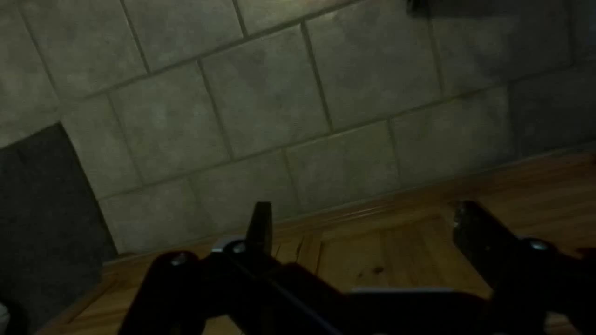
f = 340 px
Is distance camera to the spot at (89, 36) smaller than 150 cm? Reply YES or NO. YES
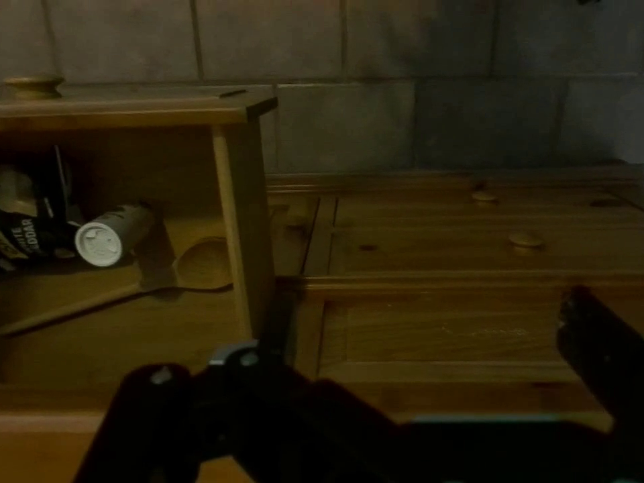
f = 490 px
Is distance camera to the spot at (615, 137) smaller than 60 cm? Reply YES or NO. NO
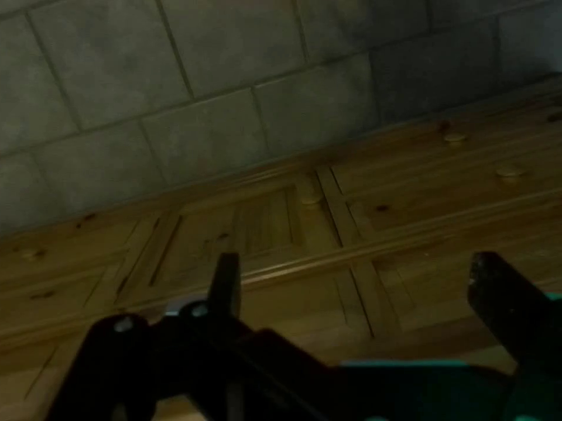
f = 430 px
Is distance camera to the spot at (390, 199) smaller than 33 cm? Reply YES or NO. NO
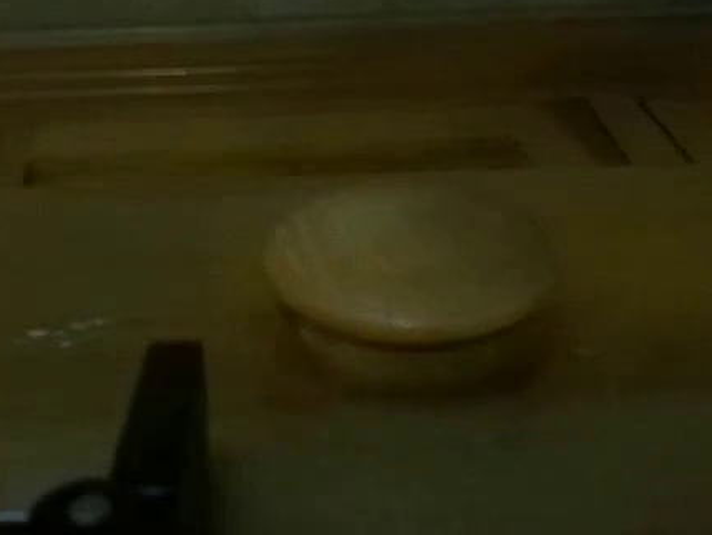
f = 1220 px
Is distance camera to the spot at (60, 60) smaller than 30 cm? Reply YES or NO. NO
